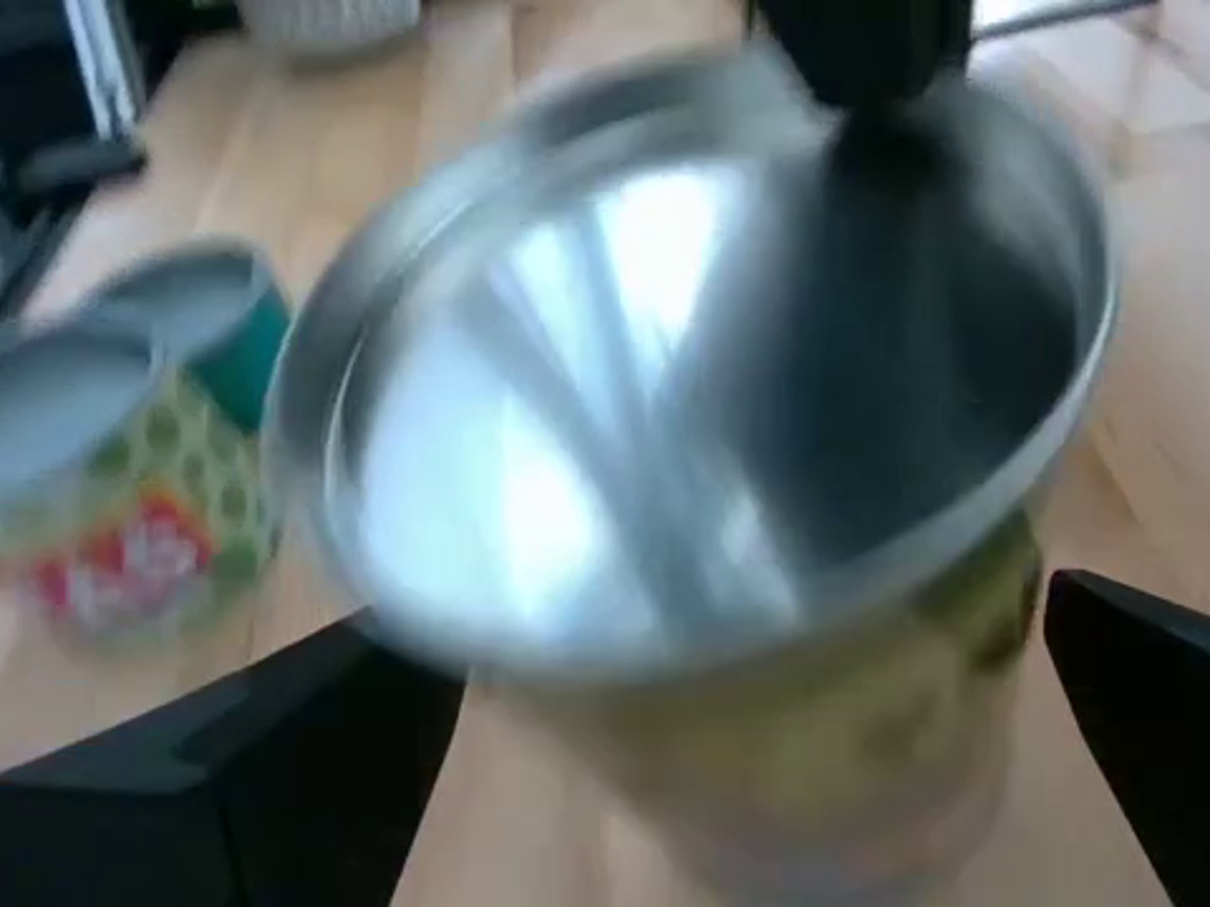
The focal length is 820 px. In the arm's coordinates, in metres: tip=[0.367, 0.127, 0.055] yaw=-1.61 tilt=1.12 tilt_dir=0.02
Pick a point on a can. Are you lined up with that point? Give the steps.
Can: at (76, 469)
Going straight down, the gripper lands at: (794, 798)
Offset right in the picture ~ -0.138 m
Offset up in the picture ~ 0.051 m
Picture right, in the arm's axes = (cos(yaw), sin(yaw)) = (cos(-1.61), sin(-1.61)) = (-0.039, -0.999)
Picture up, in the arm's axes = (-sin(yaw), cos(yaw)) = (0.999, -0.039)
Move = offset right * picture right + offset up * picture up = -0.138 * (-0.039, -0.999) + 0.051 * (0.999, -0.039) = (0.056, 0.136) m
New position = tip + move = (0.367, 0.127) + (0.056, 0.136) = (0.423, 0.263) m
Distance to move = sqrt(0.056**2 + 0.136**2) = 0.147 m
Lined up (within 0.02 m)? 0.147 >= 0.02, so no
